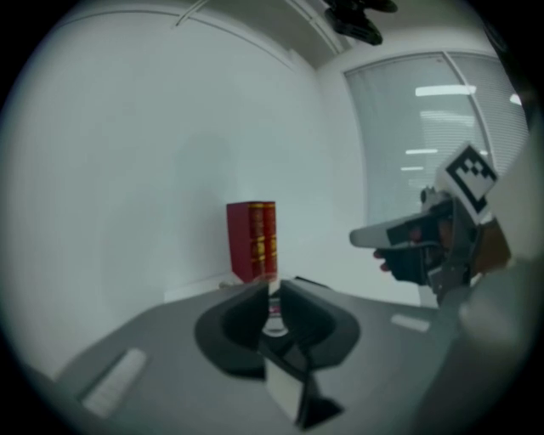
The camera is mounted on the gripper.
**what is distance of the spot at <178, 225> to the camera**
0.34 meters

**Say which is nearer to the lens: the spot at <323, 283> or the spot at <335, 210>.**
the spot at <323, 283>

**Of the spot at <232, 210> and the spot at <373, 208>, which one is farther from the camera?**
the spot at <373, 208>

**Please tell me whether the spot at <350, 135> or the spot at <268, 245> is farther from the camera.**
the spot at <350, 135>

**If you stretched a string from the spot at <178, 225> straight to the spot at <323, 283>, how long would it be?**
0.50 meters

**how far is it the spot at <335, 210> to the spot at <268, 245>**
0.88 meters

